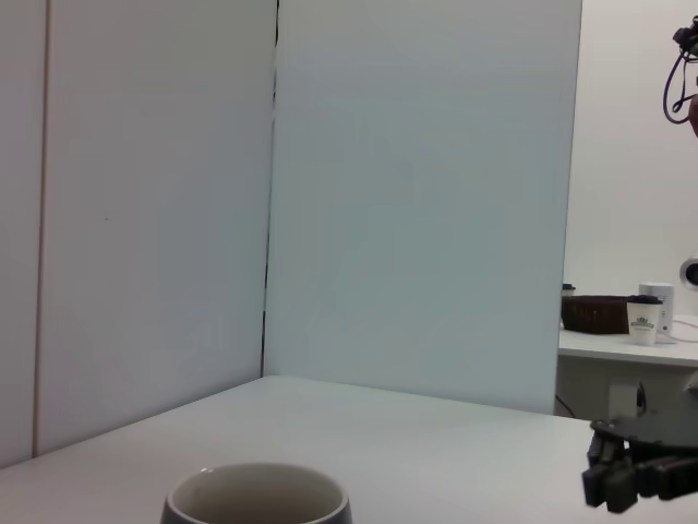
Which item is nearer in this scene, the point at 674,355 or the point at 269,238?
the point at 269,238

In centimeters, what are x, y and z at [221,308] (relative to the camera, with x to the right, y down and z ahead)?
(-15.1, 5.5, 84.1)

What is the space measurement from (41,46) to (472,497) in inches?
19.95

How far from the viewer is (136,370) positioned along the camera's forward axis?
0.691m

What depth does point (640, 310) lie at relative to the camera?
1673mm

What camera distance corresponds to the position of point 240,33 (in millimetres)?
843

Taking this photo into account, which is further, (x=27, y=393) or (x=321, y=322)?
(x=321, y=322)

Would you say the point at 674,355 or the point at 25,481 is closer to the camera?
the point at 25,481

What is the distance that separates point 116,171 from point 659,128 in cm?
177.9

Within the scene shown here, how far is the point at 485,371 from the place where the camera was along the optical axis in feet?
2.786

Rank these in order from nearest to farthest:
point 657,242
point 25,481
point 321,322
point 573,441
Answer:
point 25,481 → point 573,441 → point 321,322 → point 657,242

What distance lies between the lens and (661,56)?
196.1 cm

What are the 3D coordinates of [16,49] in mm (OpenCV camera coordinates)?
(-255, -169, 527)

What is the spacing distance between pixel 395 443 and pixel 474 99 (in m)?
0.442

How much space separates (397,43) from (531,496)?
1.938 feet

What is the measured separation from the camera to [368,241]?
903 mm

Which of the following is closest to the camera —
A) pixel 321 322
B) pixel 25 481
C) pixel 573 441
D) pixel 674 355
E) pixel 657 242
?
pixel 25 481

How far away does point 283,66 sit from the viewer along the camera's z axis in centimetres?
94.1

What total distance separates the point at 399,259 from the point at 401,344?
0.375 feet

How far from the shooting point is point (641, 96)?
198.0cm

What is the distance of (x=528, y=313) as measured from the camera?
82.8 cm

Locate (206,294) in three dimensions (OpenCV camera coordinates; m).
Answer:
(-0.164, 0.036, 0.805)

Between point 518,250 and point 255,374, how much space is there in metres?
0.397
